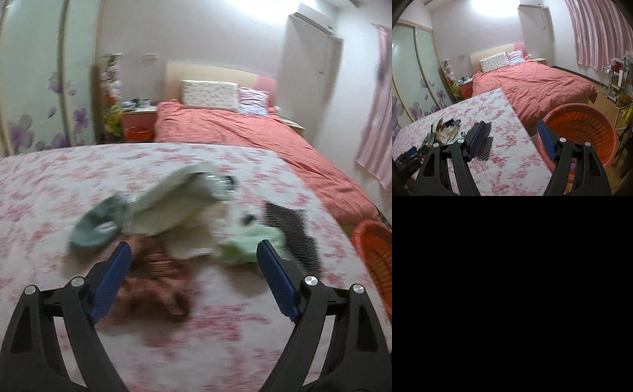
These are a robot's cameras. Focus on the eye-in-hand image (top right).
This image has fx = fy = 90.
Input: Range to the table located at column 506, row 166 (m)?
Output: around 0.17 m
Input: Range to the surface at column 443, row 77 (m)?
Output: around 1.94 m
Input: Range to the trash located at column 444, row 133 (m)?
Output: around 0.24 m
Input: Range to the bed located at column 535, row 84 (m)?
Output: around 1.08 m
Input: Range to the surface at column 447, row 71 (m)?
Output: around 1.82 m
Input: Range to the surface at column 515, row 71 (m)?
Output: around 1.73 m
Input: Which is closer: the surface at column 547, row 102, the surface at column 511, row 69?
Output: the surface at column 547, row 102
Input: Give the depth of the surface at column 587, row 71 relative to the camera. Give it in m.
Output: around 1.77 m
